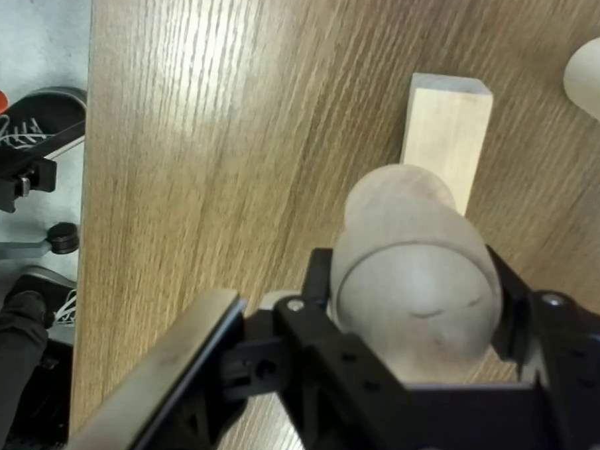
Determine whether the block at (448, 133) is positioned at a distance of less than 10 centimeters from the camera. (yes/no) No.
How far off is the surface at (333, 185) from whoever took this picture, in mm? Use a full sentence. From where the picture was taken, the surface at (333, 185) is about 238 millimeters away.
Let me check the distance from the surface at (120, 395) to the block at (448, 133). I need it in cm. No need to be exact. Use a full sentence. The real-world distance between the surface at (120, 395) and the block at (448, 133) is approximately 15 centimeters.
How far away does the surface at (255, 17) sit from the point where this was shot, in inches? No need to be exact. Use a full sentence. Seen from the camera, the surface at (255, 17) lies at a depth of 8 inches.
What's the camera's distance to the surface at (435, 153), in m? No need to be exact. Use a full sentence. The surface at (435, 153) appears at a camera distance of 0.19 meters.
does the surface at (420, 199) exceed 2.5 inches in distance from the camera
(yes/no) Yes.
